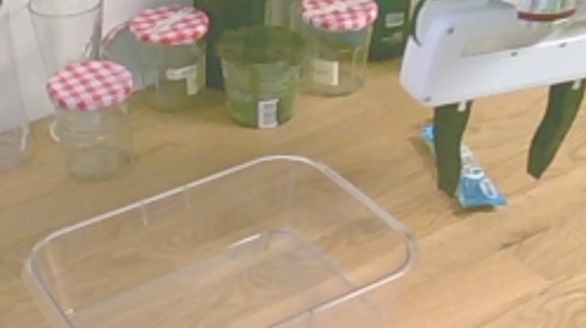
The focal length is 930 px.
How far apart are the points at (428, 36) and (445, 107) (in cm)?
7.4
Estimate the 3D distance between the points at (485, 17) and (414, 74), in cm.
6.4
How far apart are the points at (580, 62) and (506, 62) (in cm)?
6.9
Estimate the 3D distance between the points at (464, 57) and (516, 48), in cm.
4.5
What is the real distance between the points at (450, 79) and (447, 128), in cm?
5.5
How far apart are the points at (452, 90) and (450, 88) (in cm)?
0.3
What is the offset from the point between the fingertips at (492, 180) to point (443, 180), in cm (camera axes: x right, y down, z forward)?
-4.8, 0.1, -1.5
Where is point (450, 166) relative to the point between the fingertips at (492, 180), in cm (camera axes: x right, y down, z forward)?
-4.9, -1.0, -3.7
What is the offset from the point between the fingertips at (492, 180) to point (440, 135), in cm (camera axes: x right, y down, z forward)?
-5.7, -3.5, -3.9
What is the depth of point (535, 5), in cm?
66.8
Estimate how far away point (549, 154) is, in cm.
79.1
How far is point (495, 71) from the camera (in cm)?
71.4
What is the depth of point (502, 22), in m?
0.690
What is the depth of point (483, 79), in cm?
71.4
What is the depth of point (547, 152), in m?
0.788
